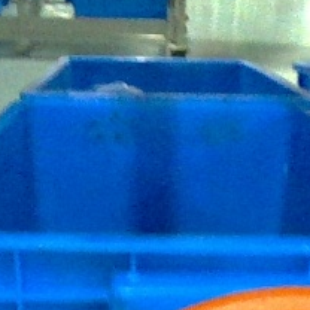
How far from the camera would you say the surface at (136, 133) is? Answer: 67.8 centimetres
How far does the surface at (31, 115) lie from the point of view of this shot? Answer: 66.3 centimetres
Compute the depth of the surface at (297, 142) in camera coordinates. Answer: 67.2 centimetres
distance from the surface at (31, 115) to the surface at (297, 142)? Answer: 29.4 centimetres
What's the depth of the surface at (273, 133) in this frame? Answer: 68.9 centimetres
distance from camera to the surface at (288, 279)? Answer: 27.9 centimetres
Please estimate how far the surface at (11, 109) lies from the surface at (288, 279). Answer: 39.5 centimetres
Find the depth of the surface at (133, 158). Answer: 68.2 centimetres
